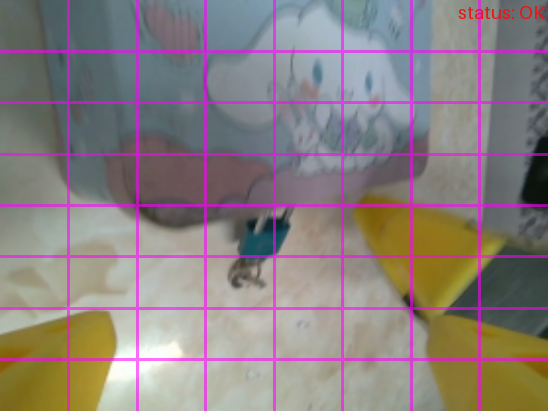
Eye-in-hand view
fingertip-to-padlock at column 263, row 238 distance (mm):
90
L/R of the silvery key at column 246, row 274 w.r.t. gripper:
left
